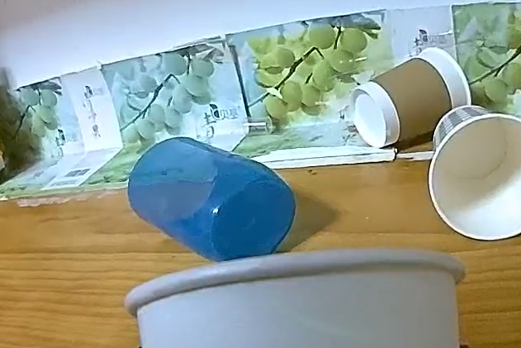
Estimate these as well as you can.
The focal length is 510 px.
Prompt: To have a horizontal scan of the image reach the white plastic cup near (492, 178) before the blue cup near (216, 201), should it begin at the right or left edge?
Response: Right.

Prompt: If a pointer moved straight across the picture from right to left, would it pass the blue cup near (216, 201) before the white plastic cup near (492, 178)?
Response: No.

